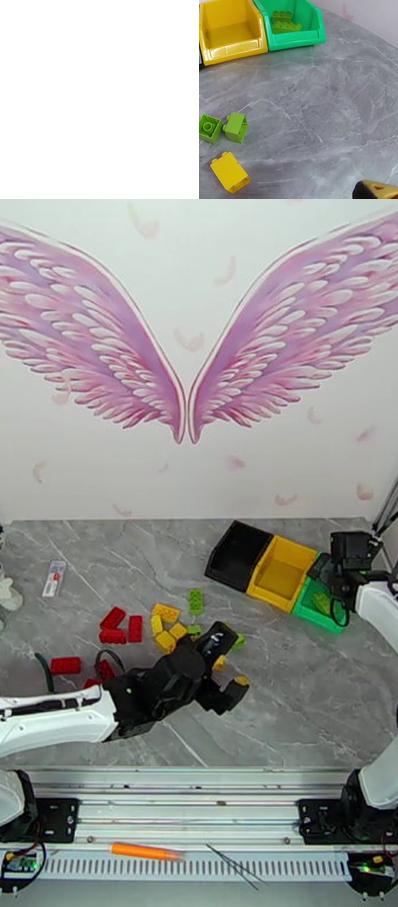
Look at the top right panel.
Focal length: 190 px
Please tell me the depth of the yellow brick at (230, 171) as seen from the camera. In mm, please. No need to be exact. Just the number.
204
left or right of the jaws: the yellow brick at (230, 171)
left
